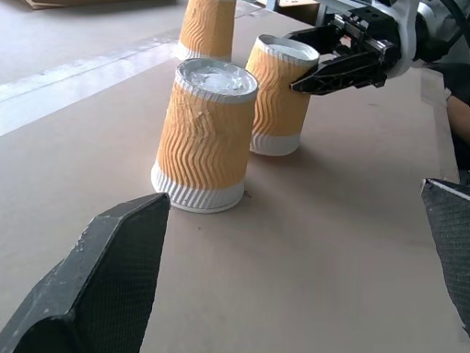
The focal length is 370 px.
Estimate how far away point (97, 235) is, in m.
0.070
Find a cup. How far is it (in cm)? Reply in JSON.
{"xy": [202, 158], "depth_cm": 22.6}
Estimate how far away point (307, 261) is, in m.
0.233
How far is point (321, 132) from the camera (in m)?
0.380
